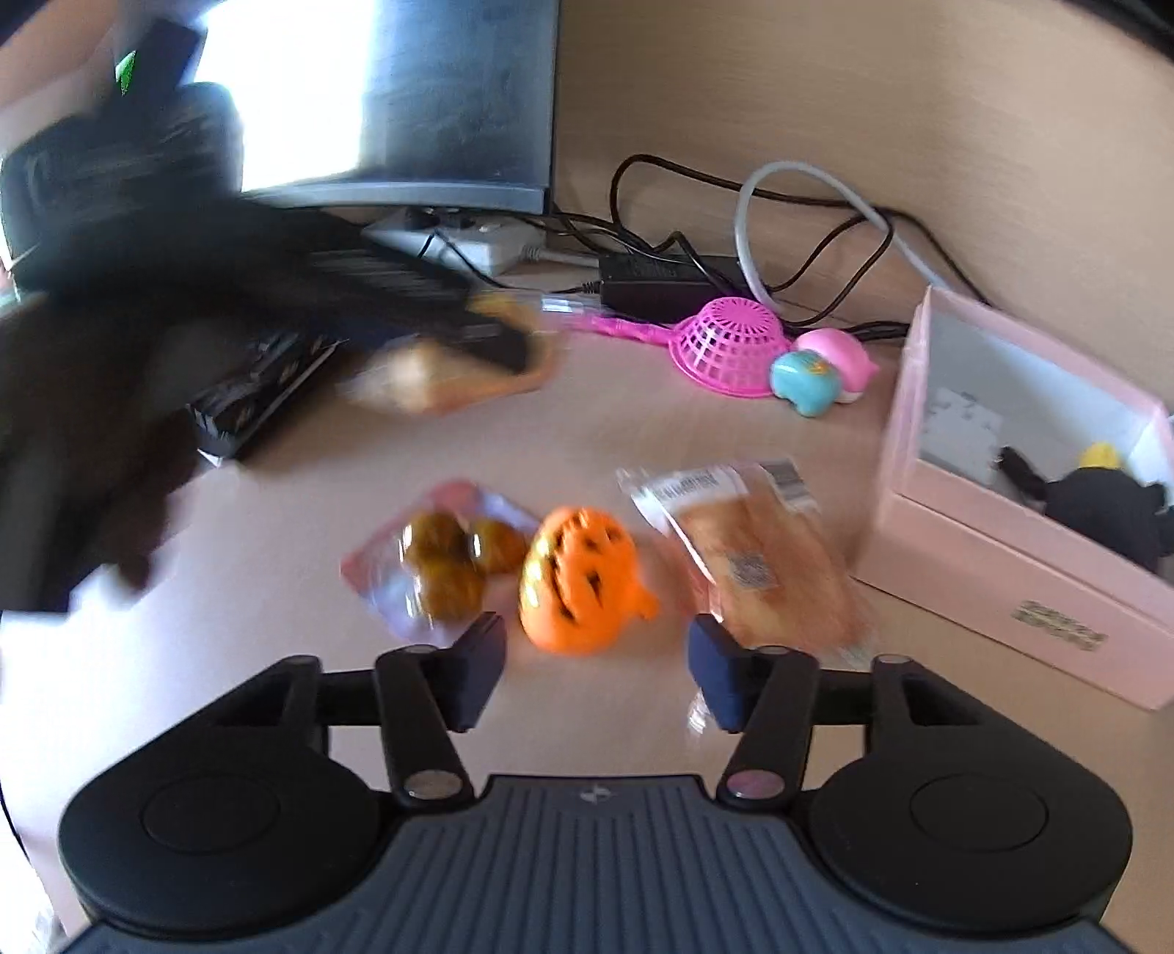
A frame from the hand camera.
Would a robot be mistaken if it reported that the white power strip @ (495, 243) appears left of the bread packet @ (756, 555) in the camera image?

no

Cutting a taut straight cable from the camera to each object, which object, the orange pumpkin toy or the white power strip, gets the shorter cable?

the orange pumpkin toy

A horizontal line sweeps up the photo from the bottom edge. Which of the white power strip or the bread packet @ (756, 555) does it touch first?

the bread packet

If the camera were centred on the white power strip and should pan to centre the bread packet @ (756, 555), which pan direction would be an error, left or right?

left

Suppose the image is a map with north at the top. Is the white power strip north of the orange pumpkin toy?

yes

